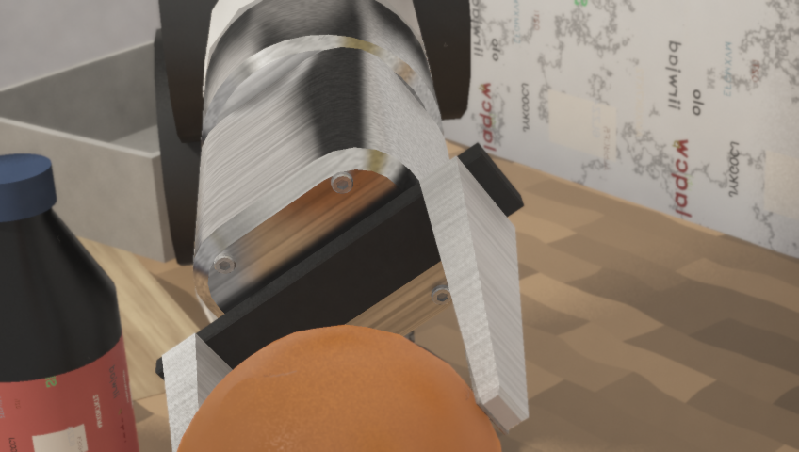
Operator: Which is further off, the spot at (297, 340) or the spot at (434, 82)? Answer in a sentence.
Robot: The spot at (434, 82) lies farther out.
Operator: Which is further off, the spot at (119, 276) or the spot at (322, 444)? Answer in a sentence.
Robot: The spot at (119, 276) lies farther out.
Operator: Which is further off, the spot at (267, 21) or the spot at (194, 310)? Answer in a sentence.
Robot: The spot at (194, 310) lies farther out.
Operator: I'd like to know the distance between the spot at (434, 82) and the spot at (322, 444). Tell me briefly.
Robot: Looks like 23.9 cm.
Operator: distance camera the spot at (413, 164)
Tell me briefly.
Robot: Roughly 34.0 cm from the viewpoint.
